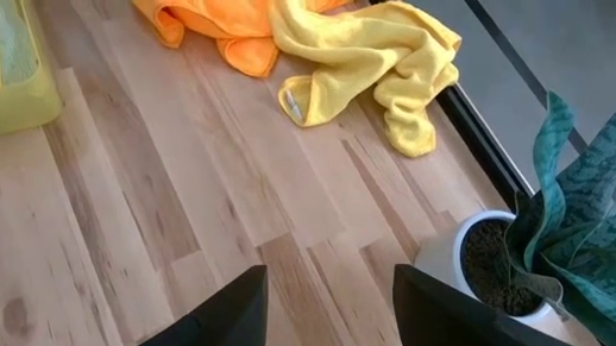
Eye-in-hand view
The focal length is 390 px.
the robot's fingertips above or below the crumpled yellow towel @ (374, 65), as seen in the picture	below
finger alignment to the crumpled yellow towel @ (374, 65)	7 centimeters to the right, then 6 centimeters up
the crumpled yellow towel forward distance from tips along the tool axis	33 centimeters
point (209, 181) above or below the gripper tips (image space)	above
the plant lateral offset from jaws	19 centimeters to the right
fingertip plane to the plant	17 centimeters
